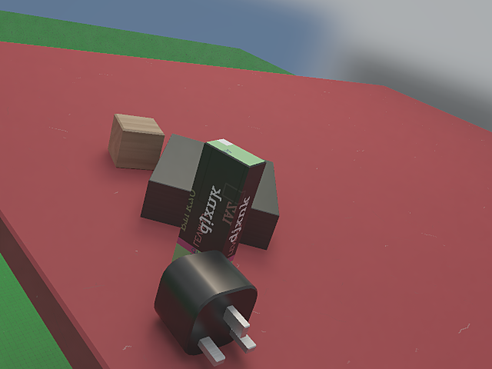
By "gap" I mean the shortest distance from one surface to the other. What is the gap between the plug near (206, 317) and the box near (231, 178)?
Around 12 millimeters

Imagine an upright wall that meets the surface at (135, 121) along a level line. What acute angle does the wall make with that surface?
Around 90 deg

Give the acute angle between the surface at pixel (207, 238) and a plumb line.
Around 0 deg

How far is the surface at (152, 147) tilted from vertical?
Around 0 deg

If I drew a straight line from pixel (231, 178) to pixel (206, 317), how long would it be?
Around 84 millimeters

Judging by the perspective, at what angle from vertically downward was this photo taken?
Around 67 deg

